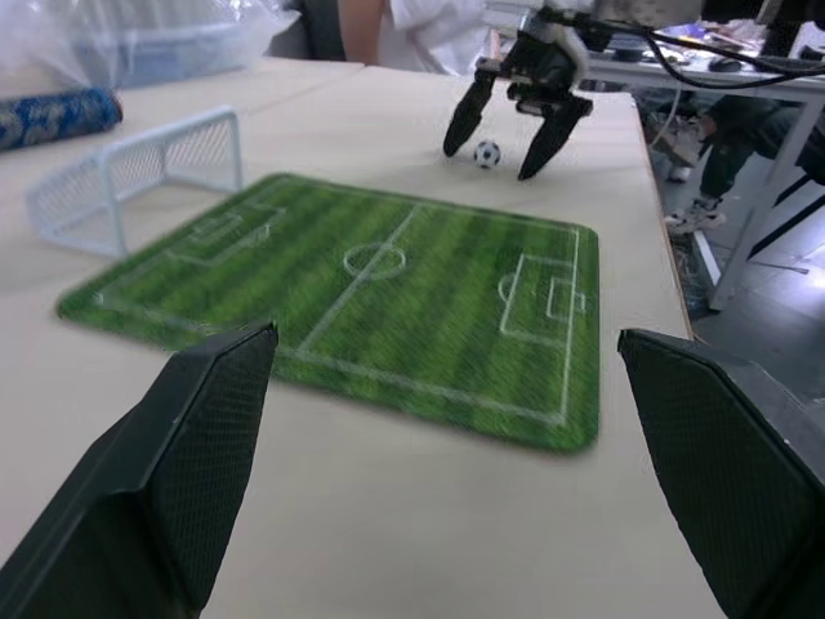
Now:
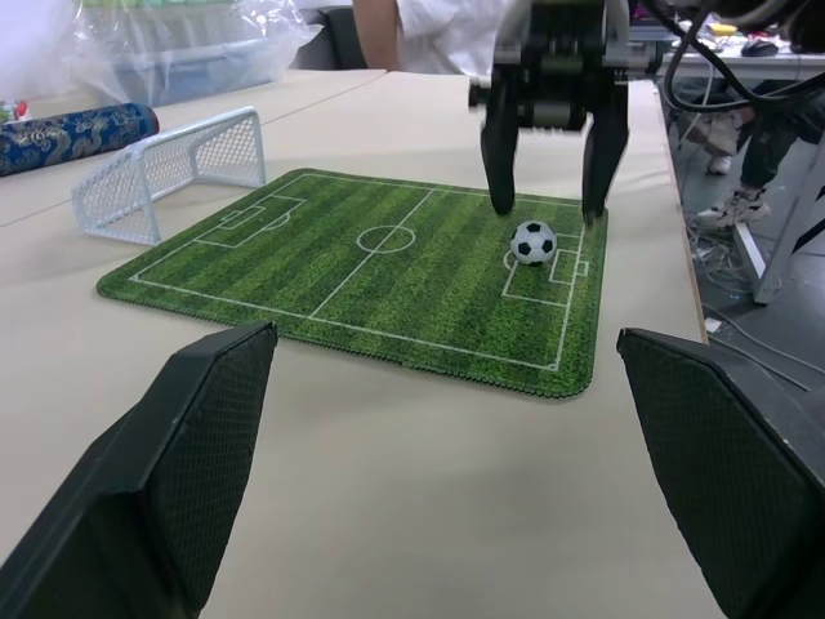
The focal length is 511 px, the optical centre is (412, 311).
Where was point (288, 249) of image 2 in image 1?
[269, 268]
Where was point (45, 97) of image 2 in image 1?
out of view
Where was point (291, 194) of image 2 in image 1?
[270, 202]
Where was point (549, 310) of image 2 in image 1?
[549, 349]
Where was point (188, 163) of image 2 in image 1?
[158, 160]
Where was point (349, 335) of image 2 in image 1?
[343, 375]
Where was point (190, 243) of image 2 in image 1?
[159, 255]
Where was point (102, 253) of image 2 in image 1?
[60, 265]
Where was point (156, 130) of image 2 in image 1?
[120, 121]
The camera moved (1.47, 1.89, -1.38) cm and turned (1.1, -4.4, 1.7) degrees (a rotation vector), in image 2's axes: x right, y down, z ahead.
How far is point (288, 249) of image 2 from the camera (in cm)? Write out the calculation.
Same point in image 1: (269, 268)
Lens distortion: small
With the camera's turn undone = (269, 268) rotated by (-1.1, 4.4, -1.7) degrees = (310, 282)
Parallax in y = 282 - 249 = 33 px
Pixels from centre = 282 - 311 = -29 px
Depth = (focal length × move down - pixels from centre × move ahead) / parallax = (511 × 1.89 - (-29) × (-1.38)) / 33 = (965.79 - 40.02) / 33 = 925.77 / 33 = 28.1 cm
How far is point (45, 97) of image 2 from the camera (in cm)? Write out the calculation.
Same point in image 1: out of view, so can't triangulate
Estimated depth ≈ 56.9 cm
